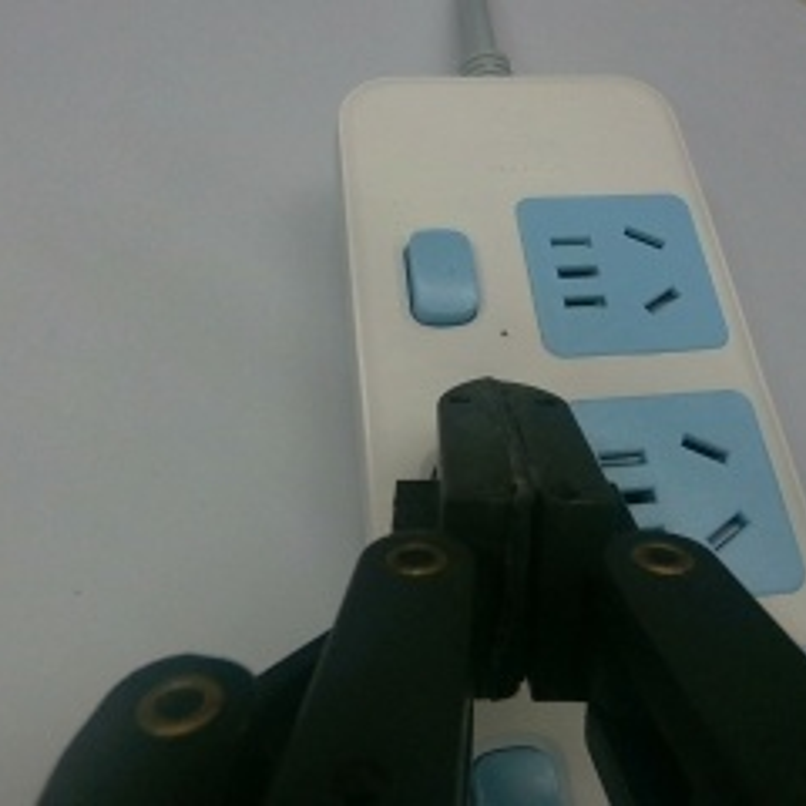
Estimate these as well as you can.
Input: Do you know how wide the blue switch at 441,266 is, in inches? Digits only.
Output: 0.5
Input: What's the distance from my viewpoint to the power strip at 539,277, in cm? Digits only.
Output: 12.9
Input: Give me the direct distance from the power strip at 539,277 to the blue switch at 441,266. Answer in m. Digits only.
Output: 0.018
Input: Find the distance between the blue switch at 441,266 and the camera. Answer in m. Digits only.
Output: 0.125
